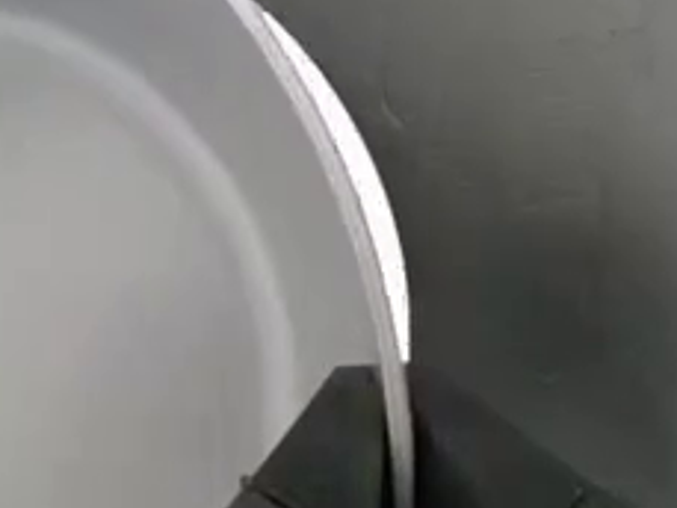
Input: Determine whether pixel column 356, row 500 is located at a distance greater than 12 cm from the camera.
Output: no
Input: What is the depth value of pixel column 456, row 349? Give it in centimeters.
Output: ~22.6 cm
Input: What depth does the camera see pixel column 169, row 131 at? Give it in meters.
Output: ~0.137 m
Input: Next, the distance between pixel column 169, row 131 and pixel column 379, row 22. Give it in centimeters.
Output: ~10.2 cm
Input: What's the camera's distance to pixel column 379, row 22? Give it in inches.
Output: ~8.9 in
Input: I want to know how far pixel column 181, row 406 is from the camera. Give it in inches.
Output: ~5.6 in
